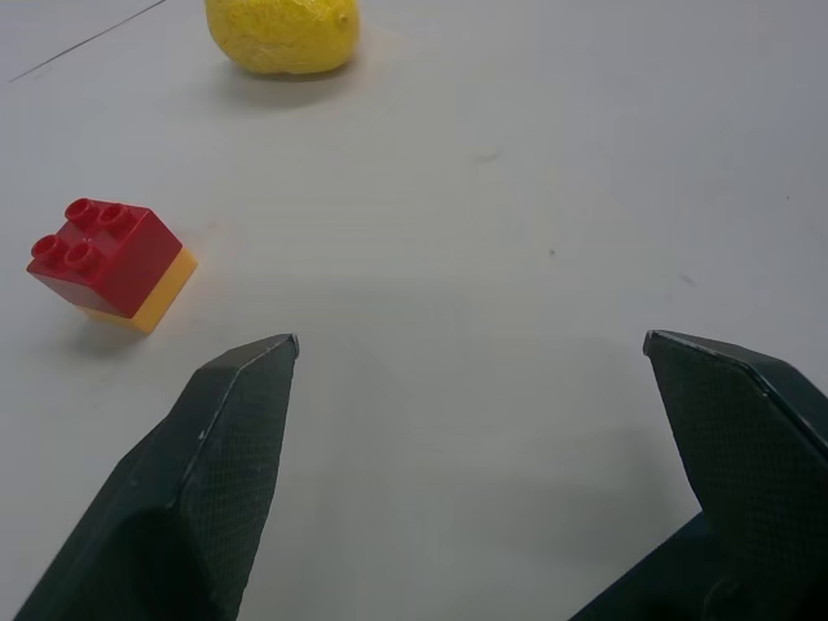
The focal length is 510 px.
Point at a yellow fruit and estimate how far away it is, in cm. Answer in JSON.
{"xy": [268, 35], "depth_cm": 21.1}
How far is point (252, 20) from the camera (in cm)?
20.7
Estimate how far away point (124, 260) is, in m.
0.146
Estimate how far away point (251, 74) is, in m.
0.239
